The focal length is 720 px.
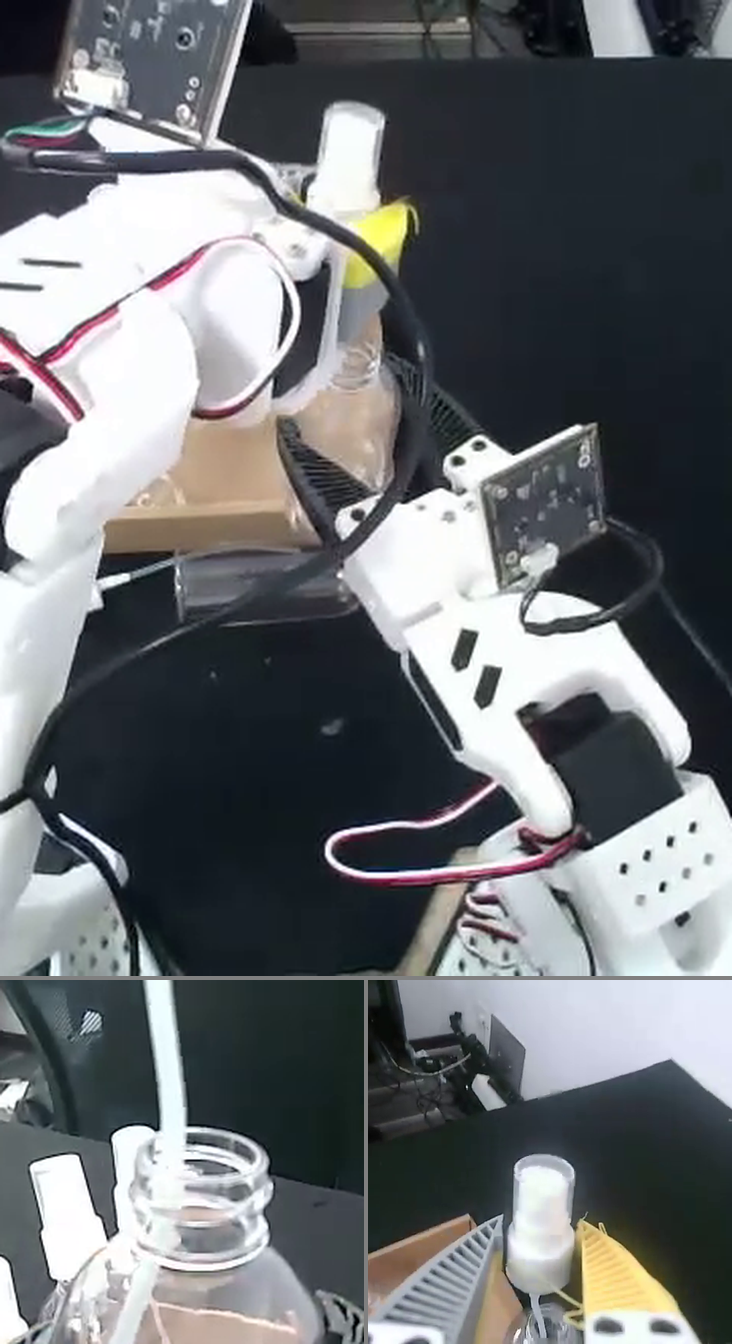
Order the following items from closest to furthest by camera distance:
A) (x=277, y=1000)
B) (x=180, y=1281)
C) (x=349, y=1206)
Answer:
1. (x=180, y=1281)
2. (x=349, y=1206)
3. (x=277, y=1000)

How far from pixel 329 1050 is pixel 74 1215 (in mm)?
515

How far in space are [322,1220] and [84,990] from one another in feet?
1.397

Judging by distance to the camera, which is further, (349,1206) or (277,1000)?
(277,1000)

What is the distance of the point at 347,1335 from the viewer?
11.5cm

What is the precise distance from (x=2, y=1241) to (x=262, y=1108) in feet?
1.230

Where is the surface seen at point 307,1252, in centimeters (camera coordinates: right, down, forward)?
(7.7, 5.5, 43.6)

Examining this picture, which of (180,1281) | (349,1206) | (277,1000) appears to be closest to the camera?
(180,1281)

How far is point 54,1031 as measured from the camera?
838 mm

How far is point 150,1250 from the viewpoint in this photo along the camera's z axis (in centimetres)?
11.0

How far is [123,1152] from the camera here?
0.291 m

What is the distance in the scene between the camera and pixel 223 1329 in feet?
0.363

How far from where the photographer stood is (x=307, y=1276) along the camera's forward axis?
41.6cm

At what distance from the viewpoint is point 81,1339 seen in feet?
0.375

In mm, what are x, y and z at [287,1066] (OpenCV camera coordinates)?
(106, -97, 734)

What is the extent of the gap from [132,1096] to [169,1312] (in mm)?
720

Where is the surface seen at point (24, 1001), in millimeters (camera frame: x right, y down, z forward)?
(-175, -178, 830)

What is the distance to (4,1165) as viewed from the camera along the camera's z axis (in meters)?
0.556

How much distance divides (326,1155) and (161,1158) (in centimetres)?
69.4

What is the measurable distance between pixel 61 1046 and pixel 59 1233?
2.020ft

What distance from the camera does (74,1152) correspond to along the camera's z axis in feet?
1.850

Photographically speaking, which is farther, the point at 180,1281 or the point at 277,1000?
the point at 277,1000
